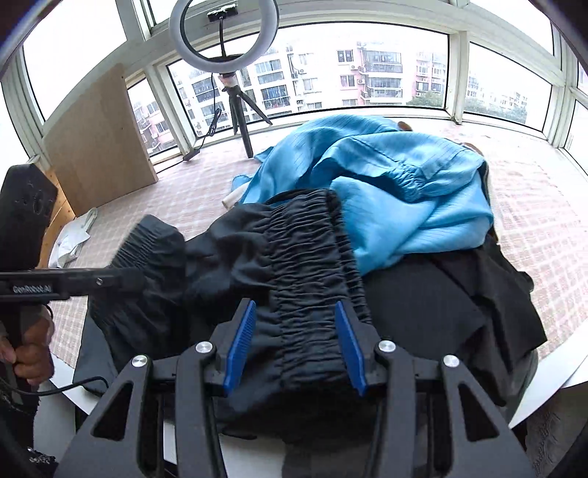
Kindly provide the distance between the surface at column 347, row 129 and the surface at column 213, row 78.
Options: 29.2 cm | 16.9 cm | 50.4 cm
50.4 cm
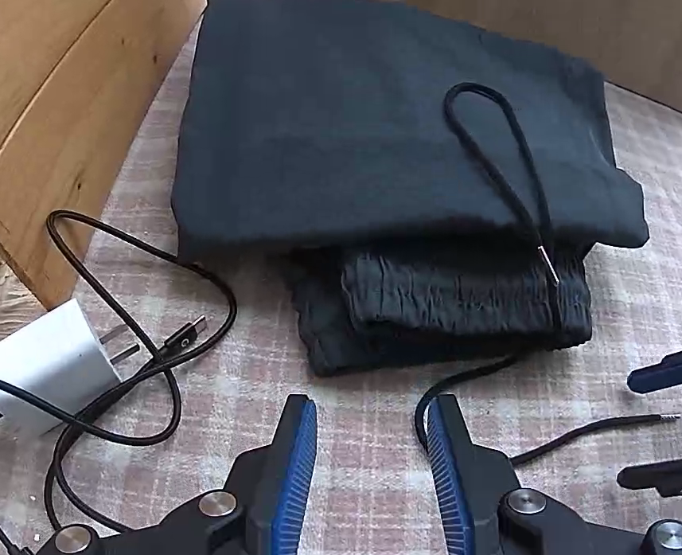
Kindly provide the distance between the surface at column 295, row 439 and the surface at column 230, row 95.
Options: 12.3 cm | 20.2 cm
20.2 cm
